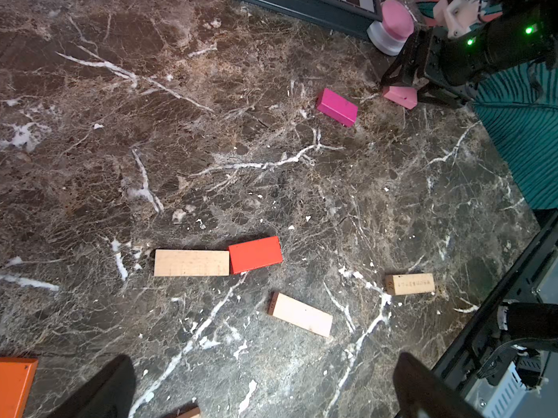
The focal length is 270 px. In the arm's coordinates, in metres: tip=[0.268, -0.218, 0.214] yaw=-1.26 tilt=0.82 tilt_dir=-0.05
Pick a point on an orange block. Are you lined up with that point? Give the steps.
Orange block: pixel (8, 378)
Where the gripper would land if lowered straight down: (193, 323)
Error right in the picture ≈ -0.141 m
Error up in the picture ≈ -0.033 m
Picture right, in the arm's axes = (cos(yaw), sin(yaw)) = (cos(-1.26), sin(-1.26)) = (0.306, -0.952)
Picture up, in the arm's axes = (-sin(yaw), cos(yaw)) = (0.952, 0.306)
Move = error right * picture right + error up * picture up = -0.141 * (0.306, -0.952) + (-0.033) * (0.952, 0.306) = (-0.075, 0.124) m
Goal = tip + move = (0.268, -0.218) + (-0.075, 0.124) = (0.193, -0.094) m
Distance to move = sqrt((-0.075)^2 + 0.124^2) = 0.145 m
Lined up (within 0.02 m)? 0.145 >= 0.02, so no
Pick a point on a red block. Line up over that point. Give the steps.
Red block: pixel (253, 254)
Where the gripper would land if lowered straight down: (193, 323)
Error right in the picture ≈ 0.059 m
Error up in the picture ≈ 0.067 m
Picture right, in the arm's axes = (cos(yaw), sin(yaw)) = (cos(-1.26), sin(-1.26)) = (0.306, -0.952)
Picture up, in the arm's axes = (-sin(yaw), cos(yaw)) = (0.952, 0.306)
Move = error right * picture right + error up * picture up = 0.059 * (0.306, -0.952) + 0.067 * (0.952, 0.306) = (0.082, -0.036) m
Goal = tip + move = (0.268, -0.218) + (0.082, -0.036) = (0.350, -0.254) m
Distance to move = sqrt(0.082^2 + (-0.036)^2) = 0.090 m
Lined up to begin with (within 0.02 m)? 0.090 >= 0.02, so no
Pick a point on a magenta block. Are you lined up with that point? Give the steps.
Magenta block: pixel (333, 106)
Where the gripper would land if lowered straight down: (193, 323)
Error right in the picture ≈ 0.176 m
Error up in the picture ≈ 0.274 m
Picture right, in the arm's axes = (cos(yaw), sin(yaw)) = (cos(-1.26), sin(-1.26)) = (0.306, -0.952)
Picture up, in the arm's axes = (-sin(yaw), cos(yaw)) = (0.952, 0.306)
Move = error right * picture right + error up * picture up = 0.176 * (0.306, -0.952) + 0.274 * (0.952, 0.306) = (0.315, -0.084) m
Goal = tip + move = (0.268, -0.218) + (0.315, -0.084) = (0.583, -0.302) m
Distance to move = sqrt(0.315^2 + (-0.084)^2) = 0.326 m
Lined up (within 0.02 m)? 0.326 >= 0.02, so no
